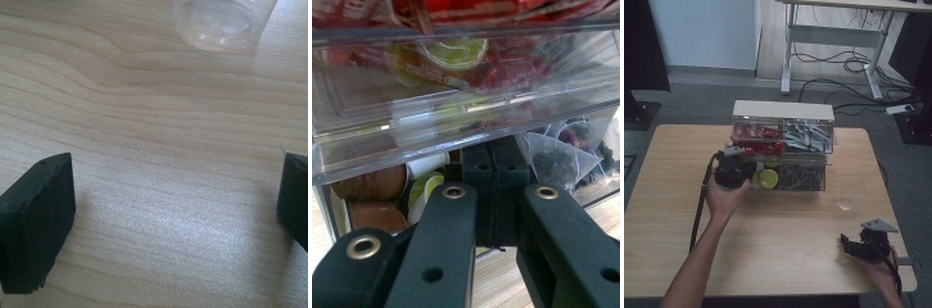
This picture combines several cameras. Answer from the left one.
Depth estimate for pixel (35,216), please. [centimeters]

~6.5 cm.

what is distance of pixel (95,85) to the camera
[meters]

~0.134 m.

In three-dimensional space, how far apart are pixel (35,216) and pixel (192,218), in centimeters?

~5.7 cm.

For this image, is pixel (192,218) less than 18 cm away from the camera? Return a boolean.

True

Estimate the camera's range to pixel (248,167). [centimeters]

~11.3 cm.

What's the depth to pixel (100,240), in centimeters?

~9.9 cm.

